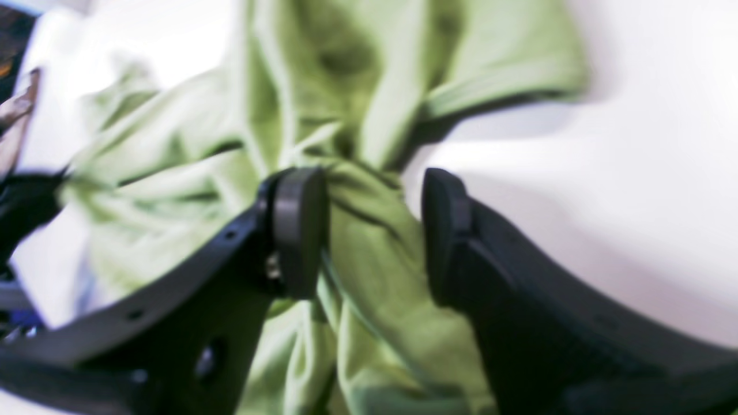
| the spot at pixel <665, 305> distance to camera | 0.079 m |
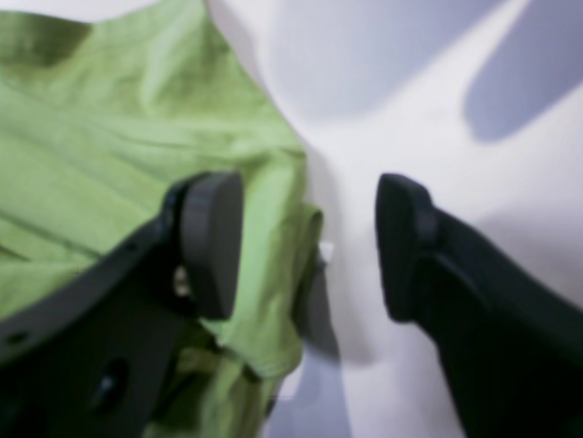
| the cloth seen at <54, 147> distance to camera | 0.185 m |
